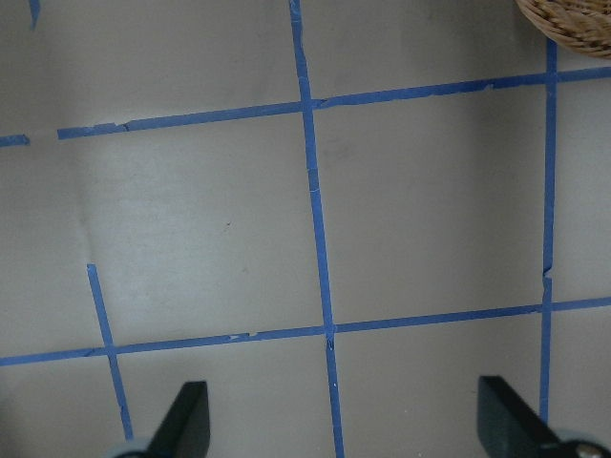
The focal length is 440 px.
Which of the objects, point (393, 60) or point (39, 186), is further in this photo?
point (39, 186)

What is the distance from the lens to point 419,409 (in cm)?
51.1

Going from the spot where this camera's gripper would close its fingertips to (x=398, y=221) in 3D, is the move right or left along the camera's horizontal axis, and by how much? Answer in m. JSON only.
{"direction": "right", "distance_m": 0.080}

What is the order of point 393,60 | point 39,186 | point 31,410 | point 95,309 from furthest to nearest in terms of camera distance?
point 31,410 → point 95,309 → point 39,186 → point 393,60

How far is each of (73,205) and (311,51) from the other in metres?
0.29

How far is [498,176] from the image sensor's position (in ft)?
1.46

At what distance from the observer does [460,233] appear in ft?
1.51

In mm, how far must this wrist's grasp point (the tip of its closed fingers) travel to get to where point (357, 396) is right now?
375

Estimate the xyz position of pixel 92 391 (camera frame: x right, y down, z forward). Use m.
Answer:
(-0.252, 0.191, 0.506)

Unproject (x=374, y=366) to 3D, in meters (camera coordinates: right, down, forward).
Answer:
(0.071, 0.159, 0.497)

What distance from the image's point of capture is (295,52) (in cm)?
41.8

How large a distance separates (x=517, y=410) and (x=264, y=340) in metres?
0.39

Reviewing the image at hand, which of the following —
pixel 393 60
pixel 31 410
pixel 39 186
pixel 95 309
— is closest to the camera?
pixel 393 60

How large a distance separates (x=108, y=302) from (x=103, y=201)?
0.368 ft

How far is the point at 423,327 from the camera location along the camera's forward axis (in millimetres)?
486

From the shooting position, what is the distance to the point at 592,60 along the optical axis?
0.42 m

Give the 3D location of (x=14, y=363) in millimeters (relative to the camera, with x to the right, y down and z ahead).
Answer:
(-336, 156, 497)

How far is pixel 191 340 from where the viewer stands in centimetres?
49.0

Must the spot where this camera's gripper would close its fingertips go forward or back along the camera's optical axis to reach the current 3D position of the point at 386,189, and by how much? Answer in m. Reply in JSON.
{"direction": "forward", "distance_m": 0.290}

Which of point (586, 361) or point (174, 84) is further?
point (586, 361)

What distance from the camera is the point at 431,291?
18.73 inches

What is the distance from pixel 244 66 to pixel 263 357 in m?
0.31

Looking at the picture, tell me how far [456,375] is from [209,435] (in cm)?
41.7

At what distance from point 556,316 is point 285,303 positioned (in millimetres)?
296

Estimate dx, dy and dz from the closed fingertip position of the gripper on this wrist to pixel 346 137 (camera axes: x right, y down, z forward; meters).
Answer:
(0.024, -0.147, 0.277)

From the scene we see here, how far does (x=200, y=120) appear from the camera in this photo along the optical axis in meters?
0.43

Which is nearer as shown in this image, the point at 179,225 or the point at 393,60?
the point at 393,60
